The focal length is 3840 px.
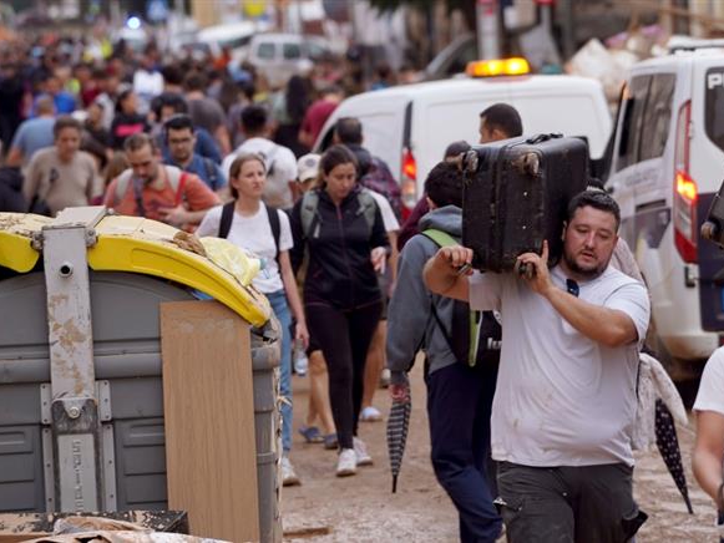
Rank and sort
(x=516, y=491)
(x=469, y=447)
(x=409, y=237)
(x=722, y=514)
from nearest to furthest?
(x=722, y=514)
(x=516, y=491)
(x=469, y=447)
(x=409, y=237)

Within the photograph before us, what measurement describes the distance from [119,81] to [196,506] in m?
47.3

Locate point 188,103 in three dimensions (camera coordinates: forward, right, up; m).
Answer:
(33.04, -1.49, 1.44)

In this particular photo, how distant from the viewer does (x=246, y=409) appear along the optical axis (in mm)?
12183

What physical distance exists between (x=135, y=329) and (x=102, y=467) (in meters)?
0.45

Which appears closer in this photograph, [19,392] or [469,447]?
[19,392]

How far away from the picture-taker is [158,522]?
11.7m

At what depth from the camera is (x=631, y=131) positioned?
23204mm

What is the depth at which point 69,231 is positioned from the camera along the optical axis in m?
12.0

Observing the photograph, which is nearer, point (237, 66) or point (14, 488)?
point (14, 488)

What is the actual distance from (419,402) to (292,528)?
245 inches

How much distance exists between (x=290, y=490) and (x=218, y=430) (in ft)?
21.4

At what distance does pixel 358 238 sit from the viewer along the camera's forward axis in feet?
63.0

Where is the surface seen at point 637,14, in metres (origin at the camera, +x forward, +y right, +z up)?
(55.18, 3.96, 3.70)

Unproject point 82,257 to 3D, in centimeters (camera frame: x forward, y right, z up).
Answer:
(1192, -87, 4)

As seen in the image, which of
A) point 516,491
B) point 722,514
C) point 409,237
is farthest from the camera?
point 409,237

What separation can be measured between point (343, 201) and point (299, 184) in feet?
15.4

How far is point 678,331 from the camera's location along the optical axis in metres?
21.0

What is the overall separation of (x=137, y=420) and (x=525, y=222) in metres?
1.73

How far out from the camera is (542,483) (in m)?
11.4

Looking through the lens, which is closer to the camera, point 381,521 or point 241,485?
point 241,485

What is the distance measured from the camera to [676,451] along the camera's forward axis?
14.0 metres

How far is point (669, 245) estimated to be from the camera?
69.4 ft
